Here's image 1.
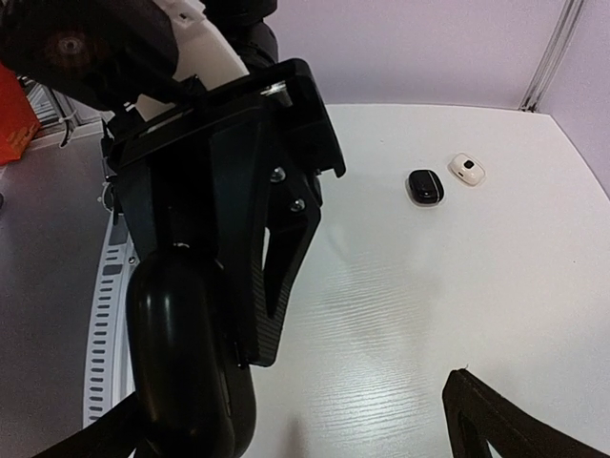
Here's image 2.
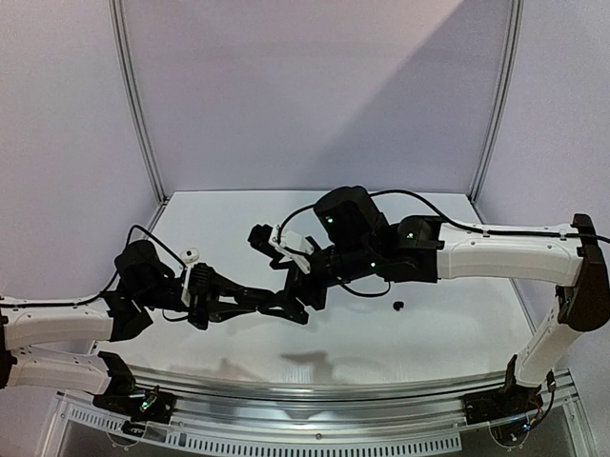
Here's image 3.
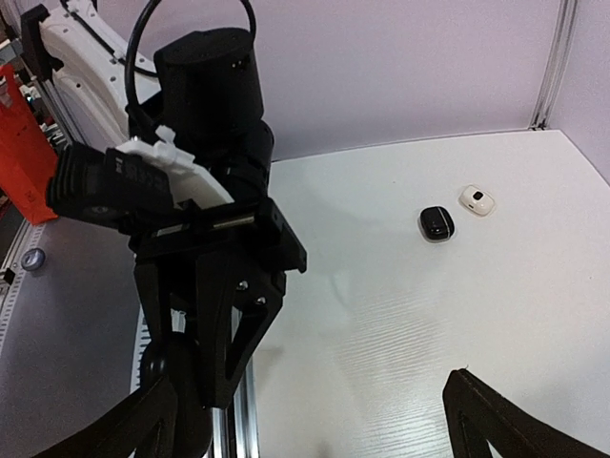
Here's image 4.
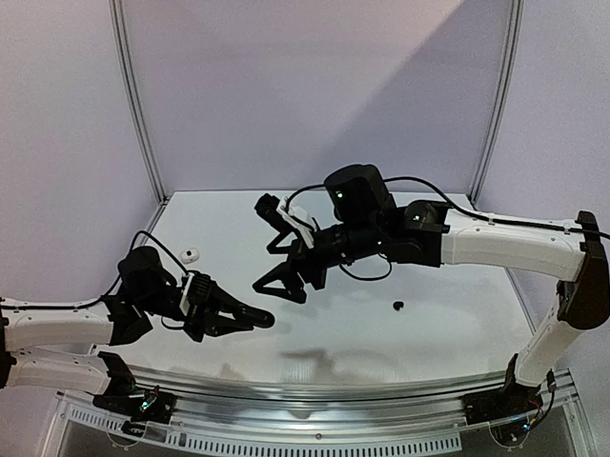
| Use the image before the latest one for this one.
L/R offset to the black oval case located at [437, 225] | 0.18 m right. |
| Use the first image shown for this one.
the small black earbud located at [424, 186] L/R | Right. |
